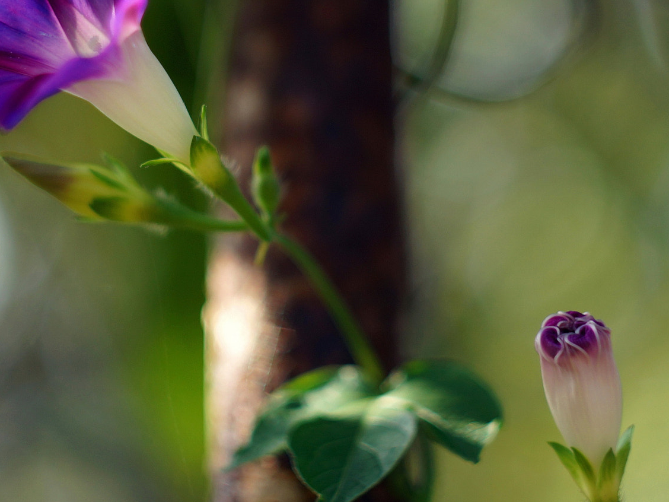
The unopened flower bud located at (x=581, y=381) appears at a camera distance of 18.4 cm.
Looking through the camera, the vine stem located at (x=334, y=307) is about 20.9 cm away.
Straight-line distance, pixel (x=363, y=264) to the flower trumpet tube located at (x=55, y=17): 8.7 cm.
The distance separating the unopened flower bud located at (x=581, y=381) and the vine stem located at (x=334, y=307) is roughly 4.4 cm.
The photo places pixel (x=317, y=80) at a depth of 26.9 cm.
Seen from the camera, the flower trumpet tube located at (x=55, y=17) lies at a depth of 20.1 cm.
